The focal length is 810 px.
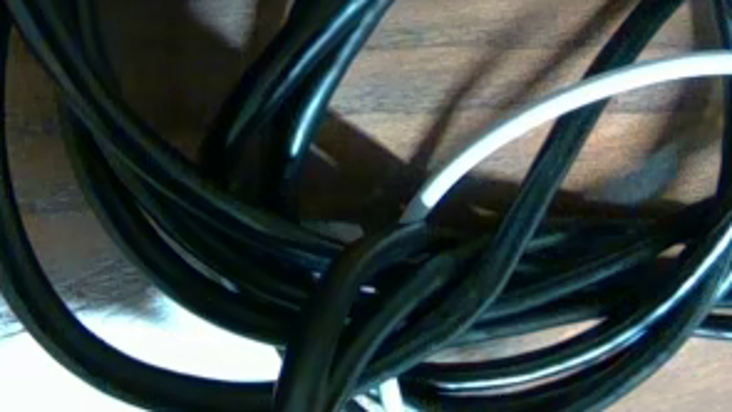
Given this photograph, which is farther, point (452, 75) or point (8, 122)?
point (452, 75)

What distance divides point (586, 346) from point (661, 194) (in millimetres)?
31

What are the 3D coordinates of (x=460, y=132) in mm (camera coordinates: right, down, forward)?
(13, -10, 115)

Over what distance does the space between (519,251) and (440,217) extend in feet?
0.049

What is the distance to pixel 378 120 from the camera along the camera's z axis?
0.108 m

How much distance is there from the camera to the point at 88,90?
7.9 centimetres

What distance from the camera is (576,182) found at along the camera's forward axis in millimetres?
128

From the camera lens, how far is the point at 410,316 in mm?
101

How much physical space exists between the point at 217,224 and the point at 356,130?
2.7 centimetres

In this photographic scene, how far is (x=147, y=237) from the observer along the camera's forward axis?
0.090m

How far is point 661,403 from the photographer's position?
0.542ft

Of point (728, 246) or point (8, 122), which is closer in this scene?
point (8, 122)

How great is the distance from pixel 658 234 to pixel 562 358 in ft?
0.076

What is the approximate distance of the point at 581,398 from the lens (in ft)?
0.408

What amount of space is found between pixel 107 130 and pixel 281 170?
2.1 centimetres

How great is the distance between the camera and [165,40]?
3.60 inches

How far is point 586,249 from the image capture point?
0.399 ft

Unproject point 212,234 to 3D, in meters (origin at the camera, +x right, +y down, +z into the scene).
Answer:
(-0.018, 0.003, 0.092)

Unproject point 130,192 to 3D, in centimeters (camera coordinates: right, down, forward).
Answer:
(-2.6, -0.2, 8.8)
